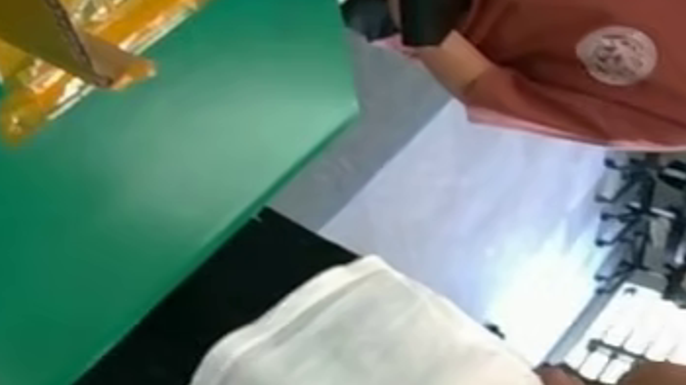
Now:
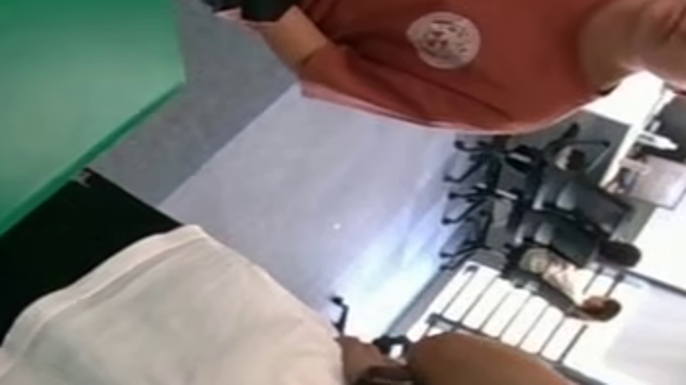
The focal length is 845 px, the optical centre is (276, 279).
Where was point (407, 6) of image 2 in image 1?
[574, 23]
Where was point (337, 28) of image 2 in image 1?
[500, 50]
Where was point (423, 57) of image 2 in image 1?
[595, 75]
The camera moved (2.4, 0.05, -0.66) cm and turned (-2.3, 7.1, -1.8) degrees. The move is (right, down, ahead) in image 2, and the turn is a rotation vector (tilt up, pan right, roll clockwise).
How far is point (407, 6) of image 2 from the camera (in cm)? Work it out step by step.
Match in image 1: (574, 23)
Lens distortion: small
With the camera's turn undone = (574, 23) rotated by (2.3, -7.1, 1.8) degrees = (472, 3)
Parallax in x = 472 - 407 = 65 px
Pixels from centre = 472 - 276 = 196 px
Depth = (focal length * move right - pixels from centre * move ahead) / parallax = (845 * 2.4 - 196 * (-0.66)) / 65 = (2028 - (-129.36)) / 65 = 2157.36 / 65 = 33.2 cm
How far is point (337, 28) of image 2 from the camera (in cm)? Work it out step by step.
Match in image 1: (500, 50)
Lens distortion: small
With the camera's turn undone = (500, 50) rotated by (2.3, -7.1, 1.8) degrees = (400, 25)
Parallax in x = 400 - 337 = 63 px
Pixels from centre = 400 - 276 = 124 px
Depth = (focal length * move right - pixels from centre * move ahead) / parallax = (845 * 2.4 - 124 * (-0.66)) / 63 = (2028 - (-81.84)) / 63 = 2109.84 / 63 = 33.5 cm
